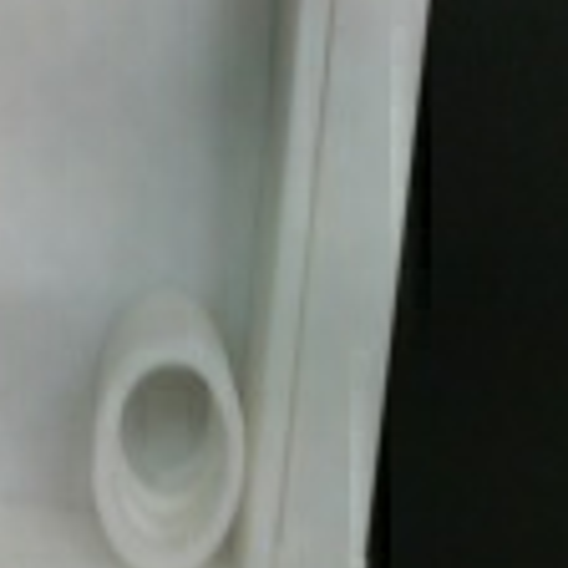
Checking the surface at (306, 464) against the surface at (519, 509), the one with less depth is the surface at (306, 464).
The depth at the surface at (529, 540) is 227 mm.
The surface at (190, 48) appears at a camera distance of 190 mm.
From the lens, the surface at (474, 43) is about 204 mm away.
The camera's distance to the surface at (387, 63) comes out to 172 mm.
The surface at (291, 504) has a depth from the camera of 182 mm.
